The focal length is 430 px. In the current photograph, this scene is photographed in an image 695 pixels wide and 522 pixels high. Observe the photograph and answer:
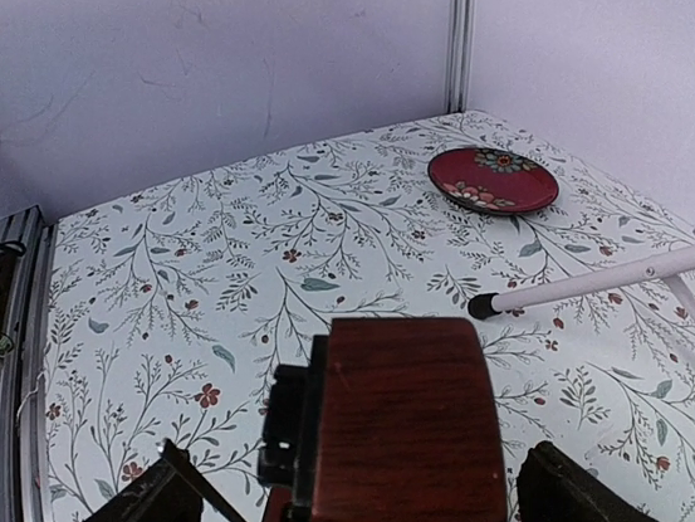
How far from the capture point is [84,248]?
0.421 metres

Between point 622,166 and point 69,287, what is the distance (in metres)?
0.692

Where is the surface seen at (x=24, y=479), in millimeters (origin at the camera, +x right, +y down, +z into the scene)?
(-237, 161, 224)

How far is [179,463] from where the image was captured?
0.279 feet

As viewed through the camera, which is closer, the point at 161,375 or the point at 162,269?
the point at 161,375

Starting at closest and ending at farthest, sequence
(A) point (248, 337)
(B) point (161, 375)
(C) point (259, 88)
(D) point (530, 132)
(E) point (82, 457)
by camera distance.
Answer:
1. (E) point (82, 457)
2. (B) point (161, 375)
3. (A) point (248, 337)
4. (C) point (259, 88)
5. (D) point (530, 132)

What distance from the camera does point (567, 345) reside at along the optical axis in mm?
302

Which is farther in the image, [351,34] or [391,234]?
[351,34]

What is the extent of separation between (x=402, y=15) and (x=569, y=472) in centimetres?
70.2

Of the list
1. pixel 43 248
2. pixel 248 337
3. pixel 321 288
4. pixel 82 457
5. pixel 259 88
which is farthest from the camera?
pixel 259 88

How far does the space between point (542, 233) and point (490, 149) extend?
0.167 meters

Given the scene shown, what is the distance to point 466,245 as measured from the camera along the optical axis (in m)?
0.405

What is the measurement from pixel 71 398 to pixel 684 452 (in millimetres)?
452

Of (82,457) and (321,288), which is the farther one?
(321,288)

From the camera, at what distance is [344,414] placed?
0.054 m

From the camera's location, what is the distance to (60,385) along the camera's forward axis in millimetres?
279

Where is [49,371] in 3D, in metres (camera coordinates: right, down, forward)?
(-0.248, 0.093, 0.289)

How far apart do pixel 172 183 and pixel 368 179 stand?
25.7 centimetres

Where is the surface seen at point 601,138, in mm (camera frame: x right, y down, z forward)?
(359, -172, 516)

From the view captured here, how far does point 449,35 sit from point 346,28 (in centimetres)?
20.5

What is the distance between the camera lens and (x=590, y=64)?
48.5 centimetres

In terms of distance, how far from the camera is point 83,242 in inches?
16.97

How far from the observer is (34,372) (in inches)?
11.40
